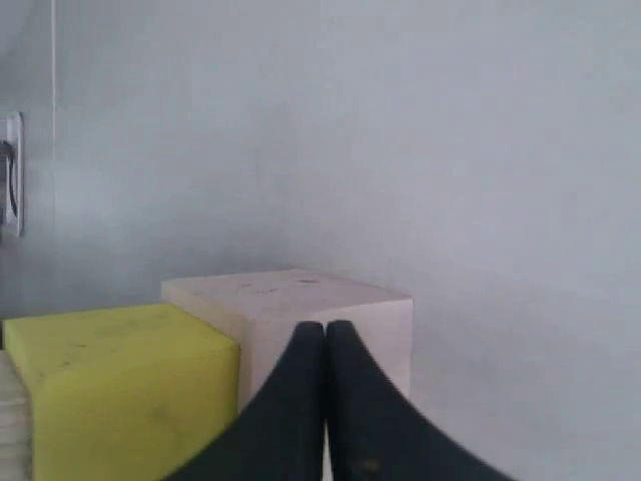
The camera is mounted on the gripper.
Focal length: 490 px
depth from camera for the point at <26, 83>
Answer in inches.
=> 37.6 inches
What's the distance from my viewpoint to the point at <593, 314> (inches)?
=> 6.1 inches
Need the closer of the point at <197, 237> and the point at <523, 244> to the camera.
=> the point at <523, 244>
